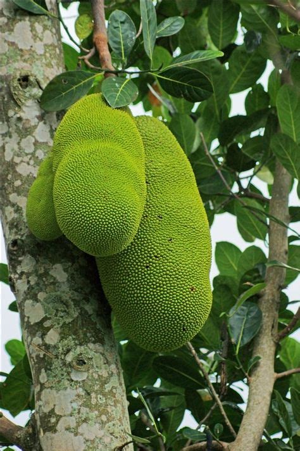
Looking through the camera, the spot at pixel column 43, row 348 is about one hundred sixty-five centimetres away.
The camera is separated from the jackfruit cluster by one hundred fifty-seven centimetres.
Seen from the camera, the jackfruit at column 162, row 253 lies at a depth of one hundred sixty-six centimetres.
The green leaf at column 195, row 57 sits one hundred eighty-four centimetres from the camera.
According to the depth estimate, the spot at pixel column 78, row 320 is one hundred sixty-eight centimetres from the camera.
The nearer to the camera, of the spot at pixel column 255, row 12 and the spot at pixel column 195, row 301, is the spot at pixel column 195, row 301.
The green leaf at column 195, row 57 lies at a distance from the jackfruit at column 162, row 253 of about forty-three centimetres.
